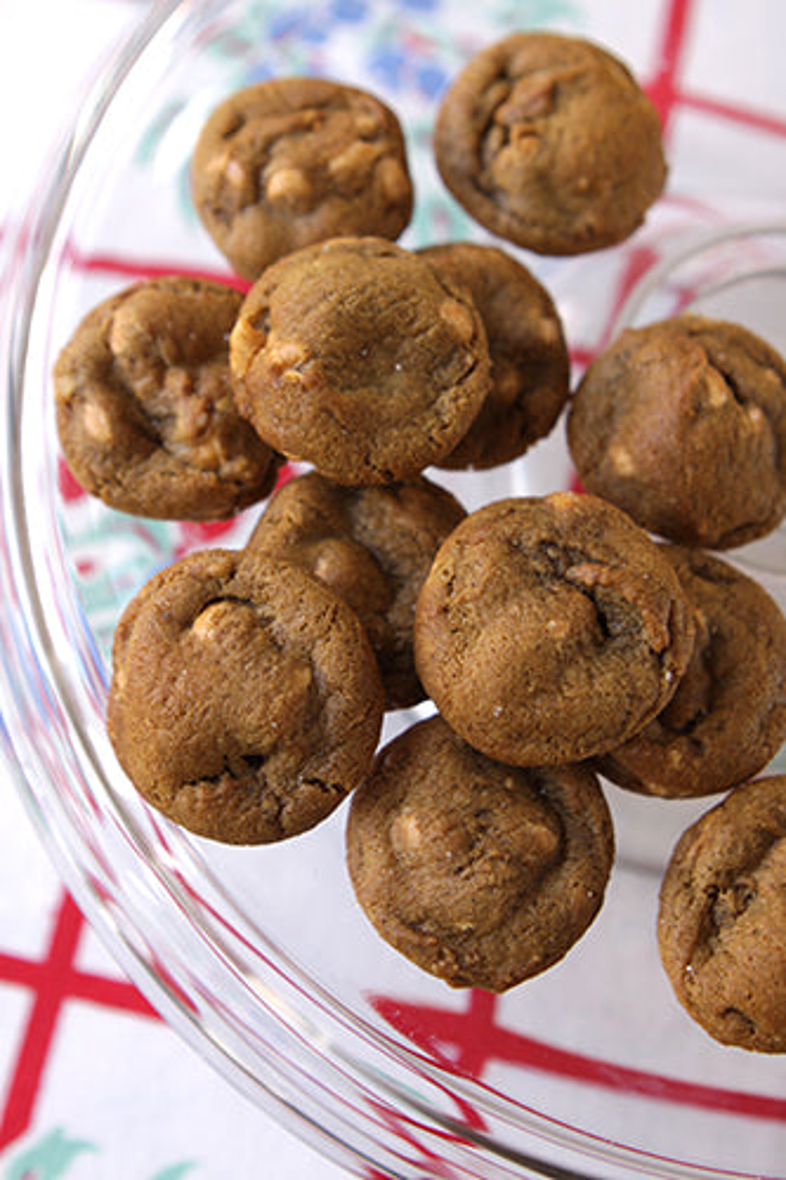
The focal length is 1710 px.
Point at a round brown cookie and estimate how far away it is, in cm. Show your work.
Pixel: (241, 697)
Edge pixels: (192, 555), (291, 834)
Size in the image = √((291 - 192)² + (834 - 555)²) = 296 px
Actual size ≈ 4.9 cm
Distance from the camera = focal length × actual size / size in the image = 1710 × 4.9 / 296 = 28.3 cm
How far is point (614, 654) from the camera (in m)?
0.28
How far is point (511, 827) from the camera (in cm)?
29.0
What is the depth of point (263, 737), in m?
0.28
